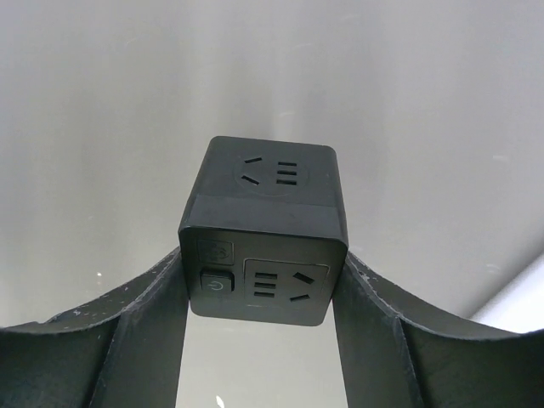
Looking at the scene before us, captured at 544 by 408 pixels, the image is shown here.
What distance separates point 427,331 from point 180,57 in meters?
0.247

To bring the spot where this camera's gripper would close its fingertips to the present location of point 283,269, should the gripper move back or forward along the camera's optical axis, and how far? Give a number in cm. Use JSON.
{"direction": "back", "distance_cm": 2.6}

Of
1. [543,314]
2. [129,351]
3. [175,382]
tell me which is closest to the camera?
[129,351]

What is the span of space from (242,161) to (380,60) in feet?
0.534

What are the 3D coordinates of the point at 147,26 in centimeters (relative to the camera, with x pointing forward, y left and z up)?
(24.3, 9.2, 13.3)

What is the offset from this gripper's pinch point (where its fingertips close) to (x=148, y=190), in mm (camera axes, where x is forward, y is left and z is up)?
(108, 92, 33)

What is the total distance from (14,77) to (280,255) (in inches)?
10.34

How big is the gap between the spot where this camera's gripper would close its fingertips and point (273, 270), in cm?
2.6

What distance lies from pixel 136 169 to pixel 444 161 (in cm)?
23.5

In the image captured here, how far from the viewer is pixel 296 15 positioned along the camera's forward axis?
24.0 centimetres

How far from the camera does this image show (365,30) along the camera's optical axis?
240 millimetres

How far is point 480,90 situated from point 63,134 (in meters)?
0.317

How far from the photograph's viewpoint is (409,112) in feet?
0.810

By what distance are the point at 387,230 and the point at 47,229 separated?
26.9 centimetres

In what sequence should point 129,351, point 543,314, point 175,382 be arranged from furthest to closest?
1. point 543,314
2. point 175,382
3. point 129,351

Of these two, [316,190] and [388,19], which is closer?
[316,190]

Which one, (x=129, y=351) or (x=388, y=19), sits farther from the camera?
(x=388, y=19)

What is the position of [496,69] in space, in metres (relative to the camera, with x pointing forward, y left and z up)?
(0.242, -0.165, 0.101)

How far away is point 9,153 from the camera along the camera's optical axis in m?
0.256

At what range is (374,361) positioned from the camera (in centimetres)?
8.7

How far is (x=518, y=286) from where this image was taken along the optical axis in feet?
0.796

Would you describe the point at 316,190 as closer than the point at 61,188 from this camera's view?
Yes

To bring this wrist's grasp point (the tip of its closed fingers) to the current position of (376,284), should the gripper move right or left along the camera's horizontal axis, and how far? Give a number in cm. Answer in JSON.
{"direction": "right", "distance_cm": 3.5}

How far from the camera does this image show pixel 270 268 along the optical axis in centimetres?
12.3

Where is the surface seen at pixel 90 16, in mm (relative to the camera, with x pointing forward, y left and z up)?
(242, 134, 140)

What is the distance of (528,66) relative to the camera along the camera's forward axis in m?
0.241

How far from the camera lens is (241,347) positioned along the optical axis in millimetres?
272
